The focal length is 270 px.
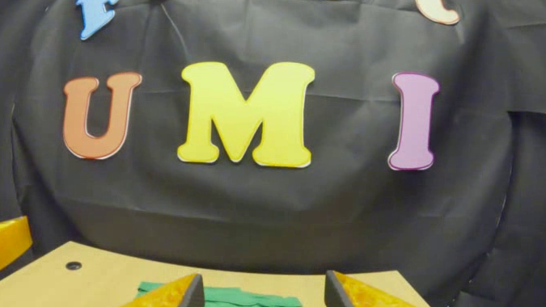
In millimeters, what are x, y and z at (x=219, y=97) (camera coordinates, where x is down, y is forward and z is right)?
(-171, 667, -140)

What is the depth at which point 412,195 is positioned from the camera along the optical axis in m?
0.657

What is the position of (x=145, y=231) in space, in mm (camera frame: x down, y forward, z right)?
(254, 663, -375)

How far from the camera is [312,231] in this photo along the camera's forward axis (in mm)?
671

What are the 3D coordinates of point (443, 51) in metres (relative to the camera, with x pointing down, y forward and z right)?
(-0.398, 0.664, 0.567)

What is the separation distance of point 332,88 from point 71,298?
2.970 feet

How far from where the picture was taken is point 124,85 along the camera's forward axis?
2.168ft

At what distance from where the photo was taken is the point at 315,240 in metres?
0.676

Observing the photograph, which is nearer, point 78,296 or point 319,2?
point 78,296

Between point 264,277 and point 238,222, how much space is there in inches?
7.66

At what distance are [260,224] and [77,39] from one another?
983mm

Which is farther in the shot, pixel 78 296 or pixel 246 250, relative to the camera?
pixel 246 250

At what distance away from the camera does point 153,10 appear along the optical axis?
66.5 cm

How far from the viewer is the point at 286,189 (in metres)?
0.659

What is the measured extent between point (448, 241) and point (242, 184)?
68.3cm

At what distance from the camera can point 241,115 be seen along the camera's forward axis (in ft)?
2.177

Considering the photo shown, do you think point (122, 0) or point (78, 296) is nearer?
point (78, 296)

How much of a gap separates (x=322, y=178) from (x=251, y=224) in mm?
230

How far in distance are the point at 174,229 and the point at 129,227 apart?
0.488 ft

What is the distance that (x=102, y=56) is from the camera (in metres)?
0.662

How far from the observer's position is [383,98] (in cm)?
66.3
